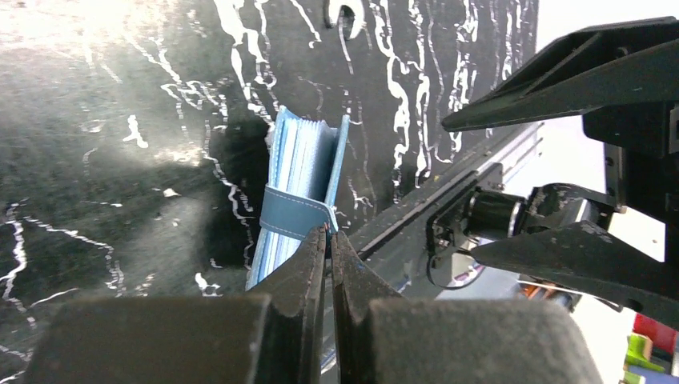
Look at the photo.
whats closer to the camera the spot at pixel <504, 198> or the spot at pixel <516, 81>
The spot at pixel <516, 81>.
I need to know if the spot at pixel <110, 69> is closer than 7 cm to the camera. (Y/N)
N.
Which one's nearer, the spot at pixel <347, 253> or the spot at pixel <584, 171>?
The spot at pixel <347, 253>.
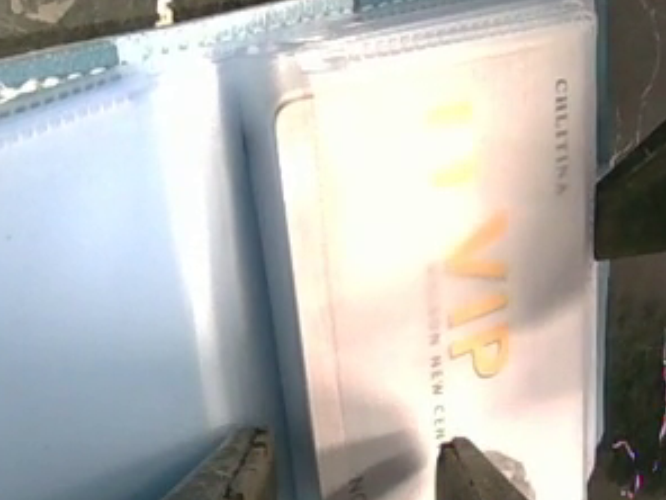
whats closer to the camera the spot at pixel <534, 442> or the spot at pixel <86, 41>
The spot at pixel <86, 41>.
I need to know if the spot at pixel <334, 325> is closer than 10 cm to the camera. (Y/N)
N.
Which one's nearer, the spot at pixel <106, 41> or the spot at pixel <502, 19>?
The spot at pixel <106, 41>.
